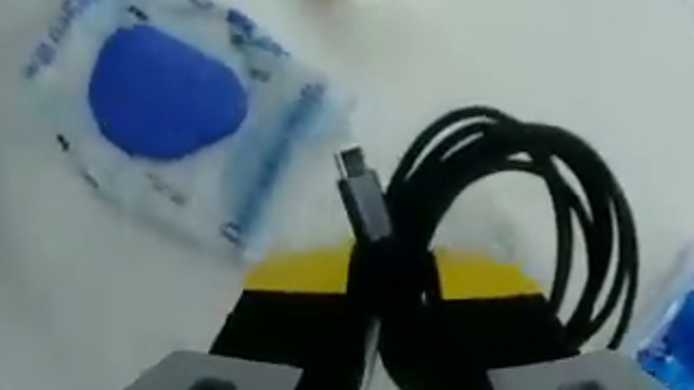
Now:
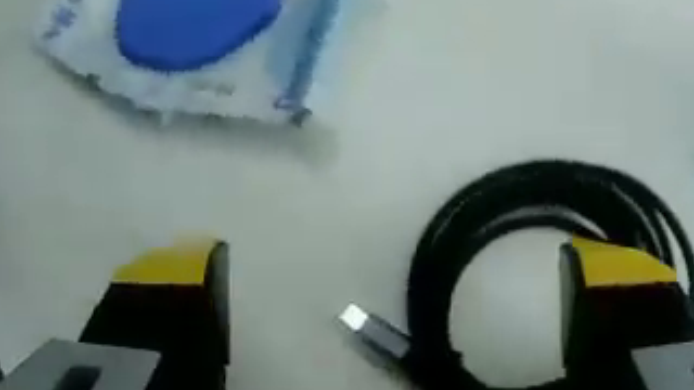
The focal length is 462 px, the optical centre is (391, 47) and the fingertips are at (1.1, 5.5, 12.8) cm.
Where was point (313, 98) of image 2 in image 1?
[258, 239]
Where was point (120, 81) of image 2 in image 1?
[85, 154]
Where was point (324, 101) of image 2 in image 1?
[268, 243]
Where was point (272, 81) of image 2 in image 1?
[223, 204]
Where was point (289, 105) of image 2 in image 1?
[236, 237]
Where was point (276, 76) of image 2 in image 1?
[228, 201]
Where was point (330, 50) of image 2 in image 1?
[281, 192]
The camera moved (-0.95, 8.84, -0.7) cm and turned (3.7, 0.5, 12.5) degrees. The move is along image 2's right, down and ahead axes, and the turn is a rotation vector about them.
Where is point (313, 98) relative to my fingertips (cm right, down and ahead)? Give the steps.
Same point in image 1: (258, 239)
Lens distortion: too large to triangulate
Depth ≈ 17.8 cm
Right of the camera = (x − centre x) × depth ÷ focal length = (313 − 391) × 17.8 ÷ 462 = -3.0 cm
Down from the camera = (y − centre y) × depth ÷ focal length = (98 − 47) × 17.8 ÷ 462 = 2.0 cm
Offset = (right, down, depth) − fingertips = (-3.0, 2.0, 17.8) − (1.1, 5.5, 12.8) = (-4.1, -3.5, 5.0) cm
Between the fingers? no
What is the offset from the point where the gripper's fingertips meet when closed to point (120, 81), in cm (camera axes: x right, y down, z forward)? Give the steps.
Same point in image 1: (85, 154)
Lens distortion: too large to triangulate
Depth ≈ 20.8 cm
Right of the camera ≈ -13.9 cm
Down from the camera ≈ 1.8 cm
Offset = (right, down, depth) − fingertips = (-13.9, 1.8, 20.8) − (1.1, 5.5, 12.8) = (-15.0, -3.7, 8.0) cm
Between the fingers? no
